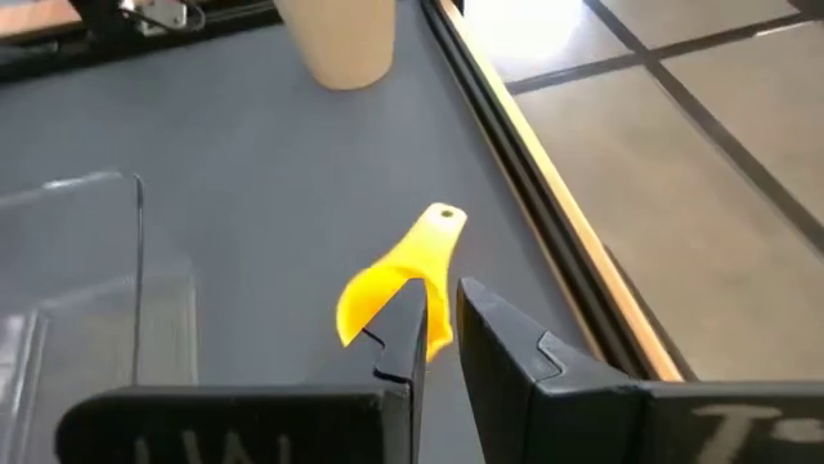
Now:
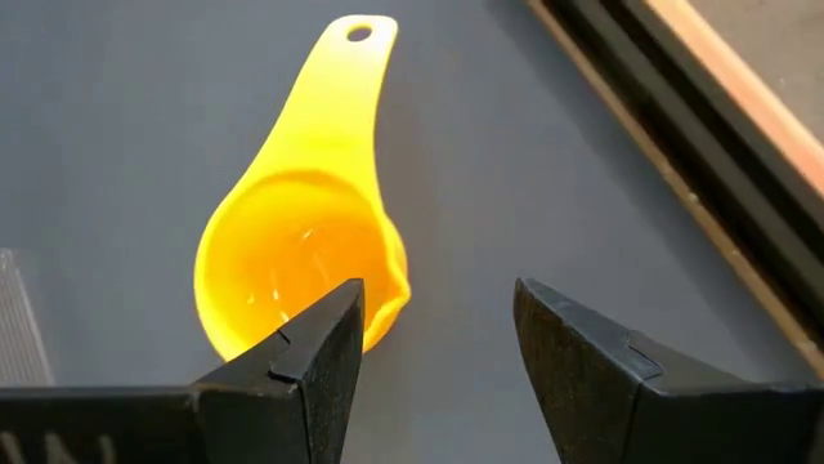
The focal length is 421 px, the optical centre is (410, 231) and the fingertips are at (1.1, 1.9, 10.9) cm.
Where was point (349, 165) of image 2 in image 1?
[431, 270]
